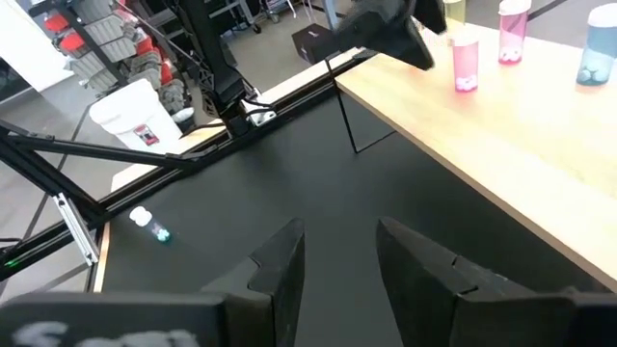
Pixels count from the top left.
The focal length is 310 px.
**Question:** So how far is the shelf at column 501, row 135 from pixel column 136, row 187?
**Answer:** 0.69 meters

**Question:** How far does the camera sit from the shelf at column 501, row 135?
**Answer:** 0.27 meters

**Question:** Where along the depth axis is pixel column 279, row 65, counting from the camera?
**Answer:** 3.05 meters

